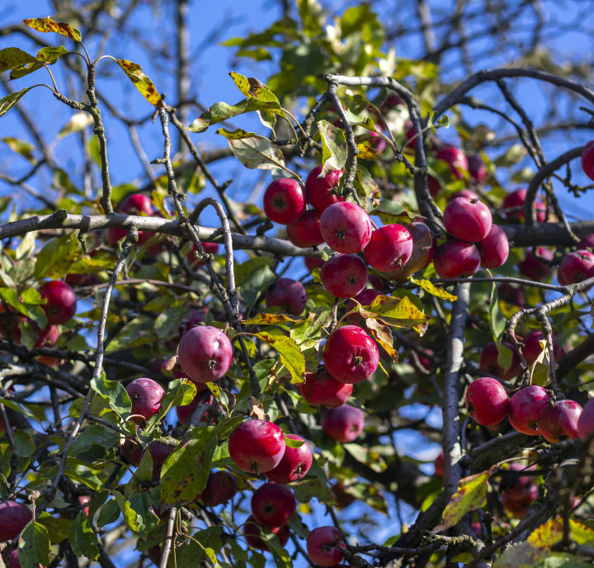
measured depth of the ripe crabapple near x=256, y=446: 50.8 cm
the green leaf near x=229, y=112 depth from viewpoint: 57.6 cm
line length the wilted leaf near x=465, y=499 to the yellow leaf near x=54, y=27: 38.1 cm
depth at the yellow leaf near x=54, y=27: 55.7 cm
